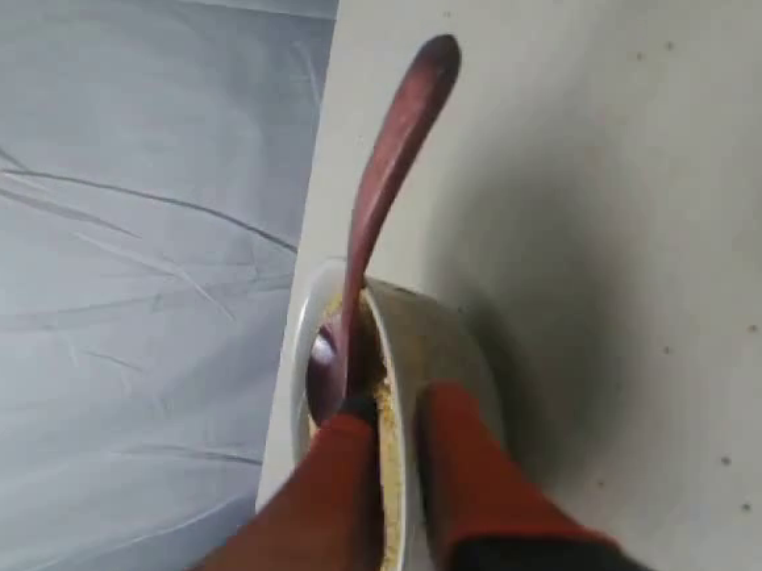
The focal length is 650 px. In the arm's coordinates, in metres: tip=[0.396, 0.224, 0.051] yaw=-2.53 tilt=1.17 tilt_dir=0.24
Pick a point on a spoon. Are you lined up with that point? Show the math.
Spoon: at (344, 353)
Going straight down, the gripper lands at: (693, 415)
Error right in the image ~ -0.102 m
Error up in the image ~ 0.002 m
Image right, in the arm's axes = (cos(yaw), sin(yaw)) = (cos(-2.53), sin(-2.53)) = (-0.819, -0.574)
Image up, in the arm's axes = (-sin(yaw), cos(yaw)) = (0.574, -0.819)
Move = error right * image right + error up * image up = -0.102 * (-0.819, -0.574) + 0.002 * (0.574, -0.819) = (0.085, 0.057) m
New position = tip + move = (0.396, 0.224) + (0.085, 0.057) = (0.481, 0.281) m
Length of the move = sqrt(0.085**2 + 0.057**2) = 0.102 m
Lined up (within 0.02 m)? 0.102 >= 0.02, so no
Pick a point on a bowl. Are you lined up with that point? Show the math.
Bowl: at (428, 346)
Going straight down, the gripper lands at: (693, 415)
Error right in the image ~ -0.059 m
Error up in the image ~ 0.010 m
Image right, in the arm's axes = (cos(yaw), sin(yaw)) = (cos(-2.53), sin(-2.53)) = (-0.819, -0.574)
Image up, in the arm's axes = (-sin(yaw), cos(yaw)) = (0.574, -0.819)
Move = error right * image right + error up * image up = -0.059 * (-0.819, -0.574) + 0.010 * (0.574, -0.819) = (0.054, 0.026) m
New position = tip + move = (0.396, 0.224) + (0.054, 0.026) = (0.450, 0.250) m
Length of the move = sqrt(0.054**2 + 0.026**2) = 0.060 m
Lined up (within 0.02 m)? 0.060 >= 0.02, so no
